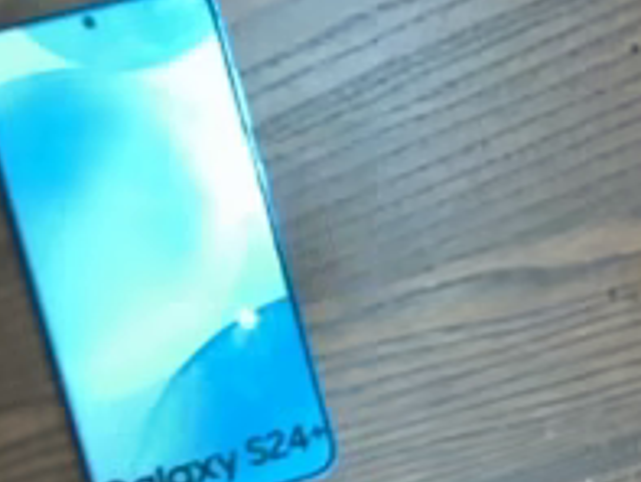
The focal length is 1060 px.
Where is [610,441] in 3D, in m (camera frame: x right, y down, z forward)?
(0.098, 0.067, 0.358)

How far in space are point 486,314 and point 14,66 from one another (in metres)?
0.166

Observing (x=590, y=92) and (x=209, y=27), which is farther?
(x=590, y=92)

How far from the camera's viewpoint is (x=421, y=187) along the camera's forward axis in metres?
0.341

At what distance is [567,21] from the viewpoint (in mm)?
343

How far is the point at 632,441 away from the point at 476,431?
0.181 ft

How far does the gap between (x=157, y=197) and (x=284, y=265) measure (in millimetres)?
44

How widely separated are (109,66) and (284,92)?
0.179 feet

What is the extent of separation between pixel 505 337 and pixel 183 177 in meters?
0.117

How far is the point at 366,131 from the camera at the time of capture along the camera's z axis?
337 millimetres

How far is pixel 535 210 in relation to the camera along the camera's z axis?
34.7cm

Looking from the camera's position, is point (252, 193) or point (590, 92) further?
point (590, 92)

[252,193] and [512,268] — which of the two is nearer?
[252,193]

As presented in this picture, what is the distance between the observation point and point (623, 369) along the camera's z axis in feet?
1.168

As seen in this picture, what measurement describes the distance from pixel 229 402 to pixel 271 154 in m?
0.077

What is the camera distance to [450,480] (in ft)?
1.153

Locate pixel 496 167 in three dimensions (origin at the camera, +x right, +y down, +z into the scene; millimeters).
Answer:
(58, -24, 344)

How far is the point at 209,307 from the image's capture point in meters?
0.327

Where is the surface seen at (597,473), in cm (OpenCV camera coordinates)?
(9.4, 7.8, 35.8)

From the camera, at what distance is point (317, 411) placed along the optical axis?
1.095 ft

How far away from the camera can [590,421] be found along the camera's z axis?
1.168 feet
